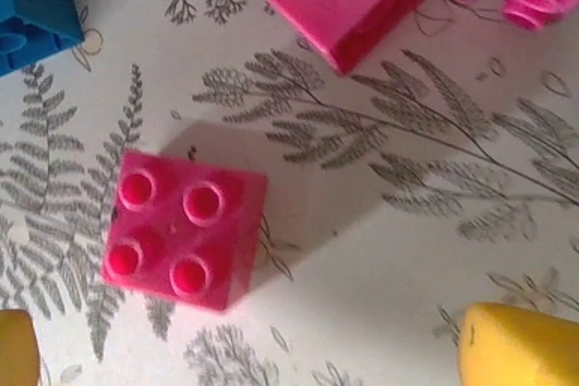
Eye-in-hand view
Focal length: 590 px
Operator: Does the lone pink brick seen at 185,229 measure wider than 1 centimetre across?
Robot: Yes.
Operator: How much is the distance from the lone pink brick seen at 185,229 to the table seen at 387,161 (centimeters)? No need to be exact. Tell me briefly.
Robot: Roughly 5 centimetres.
Operator: Estimate the camera's range to the table seen at 387,161. Answer in centimeters. No need to be exact. Answer in a sentence.
Robot: I'd estimate 14 centimetres.
